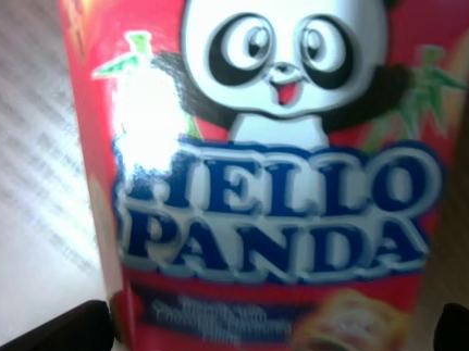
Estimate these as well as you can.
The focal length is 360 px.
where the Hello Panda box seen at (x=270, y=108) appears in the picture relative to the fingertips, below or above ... above
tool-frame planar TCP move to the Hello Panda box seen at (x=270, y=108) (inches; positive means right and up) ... [+0.0, +2.4]
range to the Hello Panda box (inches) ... 2.2
